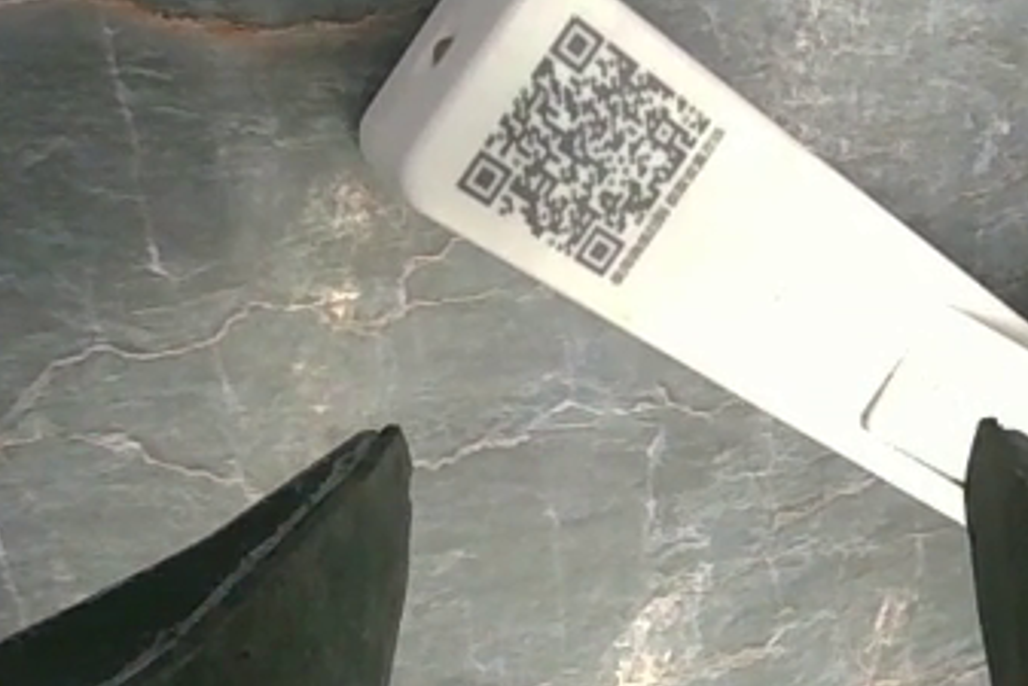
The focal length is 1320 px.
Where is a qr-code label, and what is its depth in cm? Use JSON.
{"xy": [602, 144], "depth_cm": 16.6}
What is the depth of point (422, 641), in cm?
21.1
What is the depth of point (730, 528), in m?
0.235
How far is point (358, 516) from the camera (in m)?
0.123
